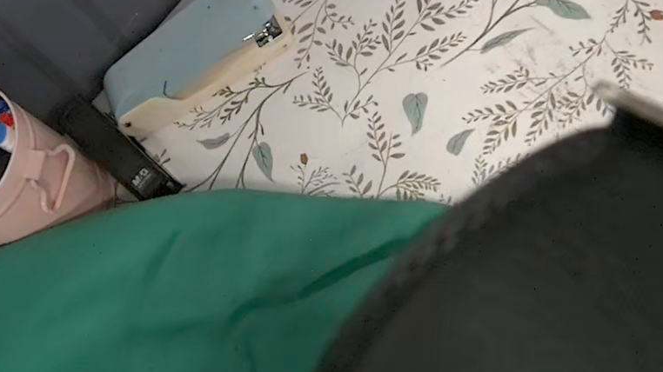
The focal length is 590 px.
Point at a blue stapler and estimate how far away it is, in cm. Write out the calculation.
Location: (221, 34)
Edge pixels: (112, 109), (273, 2)
Apparent size = √((273 - 112)² + (109 - 2)²) = 193 px
Physical size ≈ 14.2 cm
Depth = focal length × physical size / apparent size = 590 × 14.2 / 193 = 43.4 cm
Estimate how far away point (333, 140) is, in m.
0.44
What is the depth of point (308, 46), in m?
0.47
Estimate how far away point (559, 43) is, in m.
0.42
